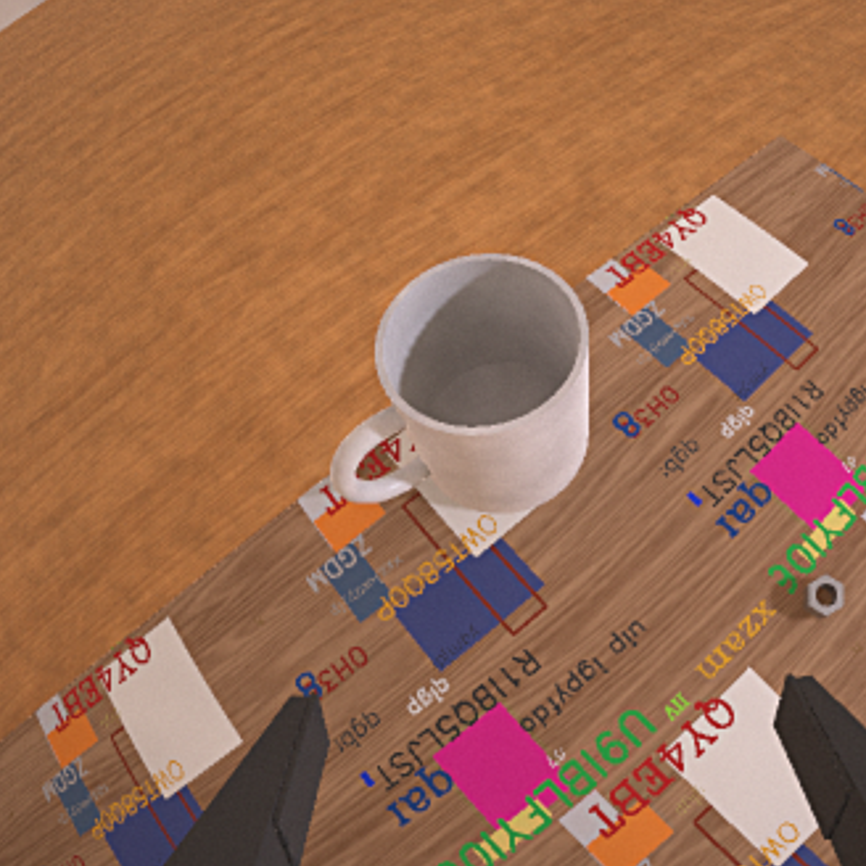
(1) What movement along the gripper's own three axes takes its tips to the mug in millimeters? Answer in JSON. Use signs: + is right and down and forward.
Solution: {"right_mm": -21, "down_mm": -11, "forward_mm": 218}
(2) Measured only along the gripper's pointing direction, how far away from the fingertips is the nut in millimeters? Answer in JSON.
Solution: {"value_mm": 119}
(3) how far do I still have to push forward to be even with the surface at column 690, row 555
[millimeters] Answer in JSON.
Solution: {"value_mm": 144}
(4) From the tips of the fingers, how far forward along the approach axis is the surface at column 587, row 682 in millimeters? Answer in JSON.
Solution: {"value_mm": 110}
